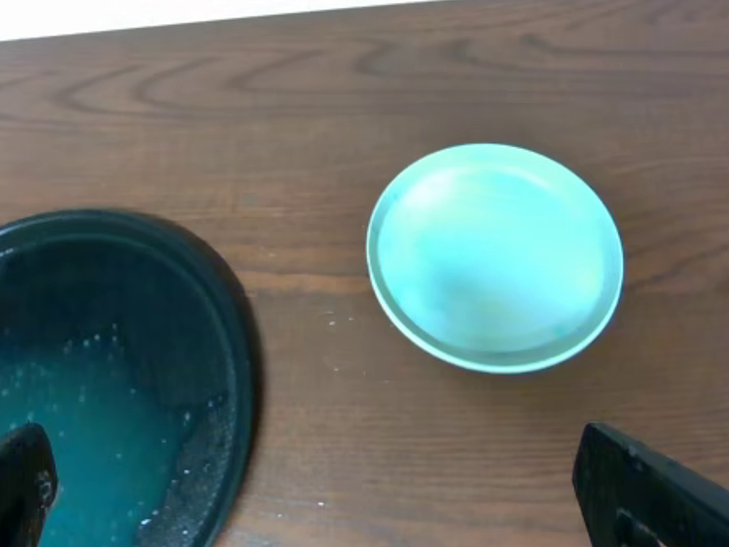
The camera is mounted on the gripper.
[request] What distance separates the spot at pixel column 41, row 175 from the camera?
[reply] Its depth is about 50 cm.
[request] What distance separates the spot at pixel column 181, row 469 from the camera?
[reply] Its depth is about 36 cm.
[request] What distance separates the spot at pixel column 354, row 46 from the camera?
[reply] Its depth is about 55 cm.
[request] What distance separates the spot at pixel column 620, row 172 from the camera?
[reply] Its depth is about 47 cm.
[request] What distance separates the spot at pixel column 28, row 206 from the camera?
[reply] Its depth is about 48 cm.
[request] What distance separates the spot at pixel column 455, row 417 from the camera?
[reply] Its depth is about 38 cm.
